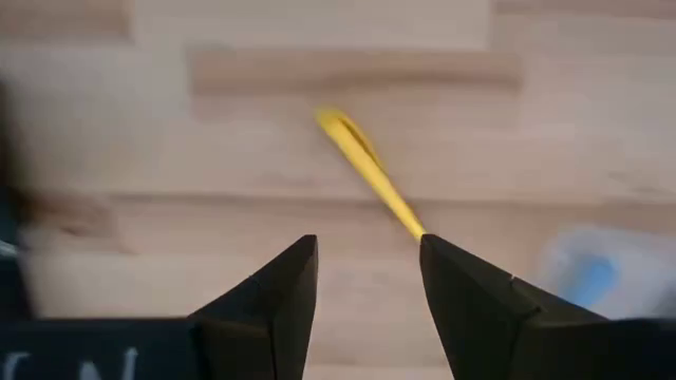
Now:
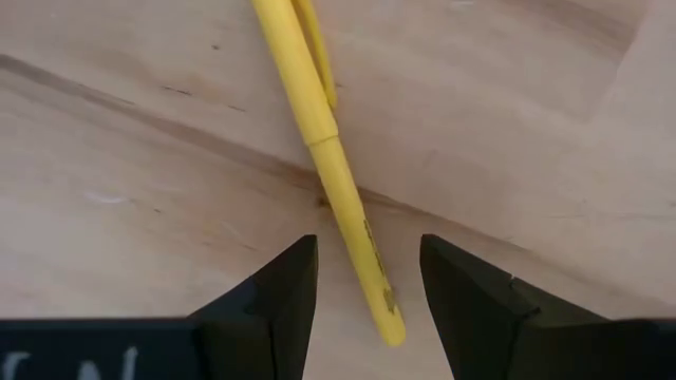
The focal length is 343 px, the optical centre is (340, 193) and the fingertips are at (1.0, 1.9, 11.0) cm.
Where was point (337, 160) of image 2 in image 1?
[388, 187]
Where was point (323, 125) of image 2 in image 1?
[376, 173]
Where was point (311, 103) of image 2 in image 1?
[366, 166]
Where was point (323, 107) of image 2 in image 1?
[371, 164]
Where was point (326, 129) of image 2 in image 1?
[378, 174]
